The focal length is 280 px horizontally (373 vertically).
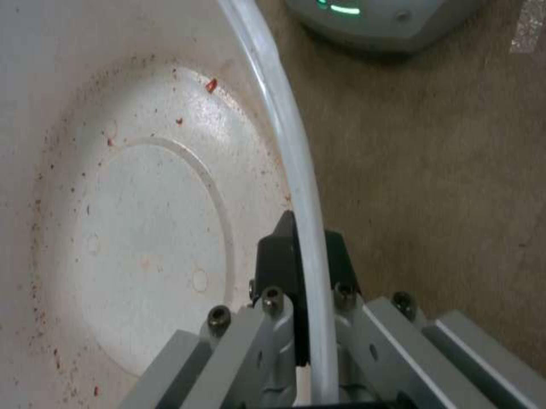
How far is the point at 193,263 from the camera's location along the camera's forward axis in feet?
0.647

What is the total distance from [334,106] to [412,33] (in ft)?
0.724

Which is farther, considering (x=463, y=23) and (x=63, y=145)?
(x=463, y=23)

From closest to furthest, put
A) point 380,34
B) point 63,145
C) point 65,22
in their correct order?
point 65,22
point 63,145
point 380,34

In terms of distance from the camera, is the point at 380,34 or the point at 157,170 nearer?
the point at 157,170

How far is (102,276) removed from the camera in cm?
21.2

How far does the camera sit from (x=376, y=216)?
0.696 metres

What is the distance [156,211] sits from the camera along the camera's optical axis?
204 mm

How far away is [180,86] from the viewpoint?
194 millimetres

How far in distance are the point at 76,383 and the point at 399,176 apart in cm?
67.2

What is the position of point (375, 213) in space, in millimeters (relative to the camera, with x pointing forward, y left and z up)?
(696, -258, -14)

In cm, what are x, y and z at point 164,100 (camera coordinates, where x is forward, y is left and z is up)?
(19.9, 7.8, 5.7)

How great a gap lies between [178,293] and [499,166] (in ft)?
2.319

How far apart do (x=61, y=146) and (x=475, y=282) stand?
2.528 feet

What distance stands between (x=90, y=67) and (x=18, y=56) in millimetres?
37

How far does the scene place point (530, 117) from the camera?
586 millimetres

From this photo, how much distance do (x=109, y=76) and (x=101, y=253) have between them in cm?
10.0

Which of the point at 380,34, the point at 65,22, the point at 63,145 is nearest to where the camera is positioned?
the point at 65,22

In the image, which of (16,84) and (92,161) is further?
(92,161)

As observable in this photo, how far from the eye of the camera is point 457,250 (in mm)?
639

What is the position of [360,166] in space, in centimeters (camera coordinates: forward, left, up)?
(70.4, -22.3, 7.4)

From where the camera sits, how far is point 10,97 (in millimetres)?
177

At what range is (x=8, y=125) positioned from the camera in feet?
0.595
